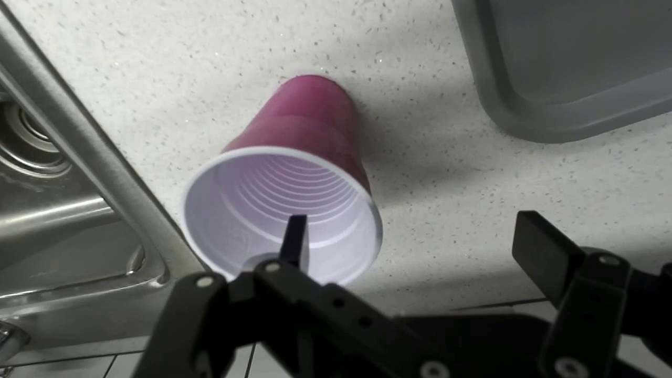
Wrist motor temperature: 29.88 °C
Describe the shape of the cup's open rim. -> The cup's open rim is round.
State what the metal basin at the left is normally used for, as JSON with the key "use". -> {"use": "washing dishes and draining water"}
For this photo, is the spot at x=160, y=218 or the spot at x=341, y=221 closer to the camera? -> The spot at x=341, y=221
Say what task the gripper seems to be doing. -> The gripper seems to be picking up a cup lying on its side on the counter.
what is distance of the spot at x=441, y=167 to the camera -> About 29.3 cm
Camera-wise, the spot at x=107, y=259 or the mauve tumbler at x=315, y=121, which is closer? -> The mauve tumbler at x=315, y=121
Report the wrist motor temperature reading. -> 29.88 °C
